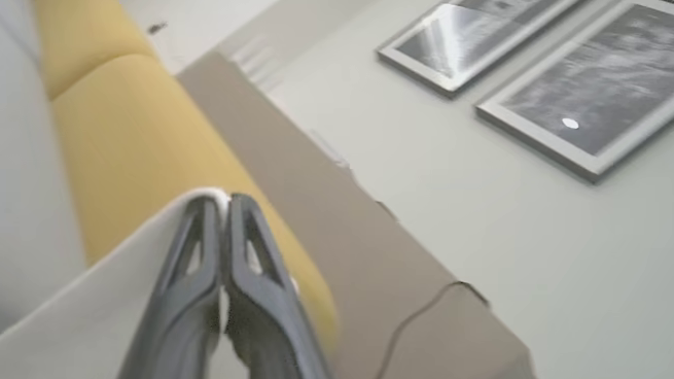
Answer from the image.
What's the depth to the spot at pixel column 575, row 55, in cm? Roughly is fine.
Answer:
It's roughly 165 centimetres from the lens.
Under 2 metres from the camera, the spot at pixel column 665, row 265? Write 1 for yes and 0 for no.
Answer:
1
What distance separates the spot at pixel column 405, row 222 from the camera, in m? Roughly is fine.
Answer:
Looks like 1.50 metres.
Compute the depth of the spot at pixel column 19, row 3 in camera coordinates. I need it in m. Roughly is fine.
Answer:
It's 1.66 metres away.
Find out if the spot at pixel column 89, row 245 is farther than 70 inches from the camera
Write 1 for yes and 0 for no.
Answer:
0
